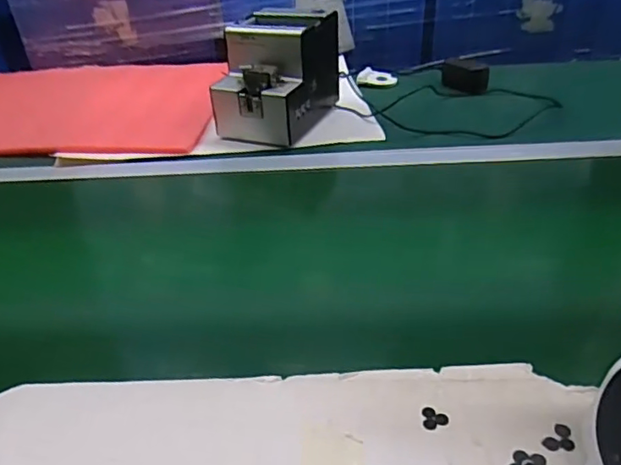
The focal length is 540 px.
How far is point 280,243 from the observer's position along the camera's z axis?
1.318 meters

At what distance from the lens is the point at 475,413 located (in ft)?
1.292

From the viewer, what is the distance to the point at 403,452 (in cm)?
36.8

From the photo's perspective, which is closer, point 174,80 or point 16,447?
point 16,447

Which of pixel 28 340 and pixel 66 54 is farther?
pixel 28 340

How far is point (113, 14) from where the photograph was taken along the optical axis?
3.561 feet

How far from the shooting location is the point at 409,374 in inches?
16.57

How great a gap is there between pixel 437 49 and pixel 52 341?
1227 mm

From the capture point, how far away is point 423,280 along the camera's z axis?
132.7cm

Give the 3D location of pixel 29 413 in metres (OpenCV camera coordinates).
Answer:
(-0.212, 0.136, 0.389)

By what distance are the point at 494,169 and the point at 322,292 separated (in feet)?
1.599

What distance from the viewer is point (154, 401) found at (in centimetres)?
39.6

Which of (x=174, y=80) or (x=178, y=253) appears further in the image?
(x=178, y=253)

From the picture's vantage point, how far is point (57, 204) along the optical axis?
1313 mm

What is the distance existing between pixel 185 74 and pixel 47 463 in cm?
80.6

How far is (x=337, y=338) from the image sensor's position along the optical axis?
1375mm

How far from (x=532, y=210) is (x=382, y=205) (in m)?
0.322

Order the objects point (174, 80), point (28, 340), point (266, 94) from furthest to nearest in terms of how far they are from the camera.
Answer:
point (28, 340) → point (174, 80) → point (266, 94)

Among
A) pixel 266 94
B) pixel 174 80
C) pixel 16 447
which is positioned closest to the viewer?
pixel 16 447

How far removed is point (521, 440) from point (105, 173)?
2.186ft

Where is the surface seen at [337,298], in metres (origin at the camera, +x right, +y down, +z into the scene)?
(0.066, 0.166, 1.360)

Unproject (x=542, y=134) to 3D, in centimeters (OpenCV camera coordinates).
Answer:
(43.5, -18.1, 106.3)

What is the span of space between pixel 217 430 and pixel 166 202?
98.3 centimetres
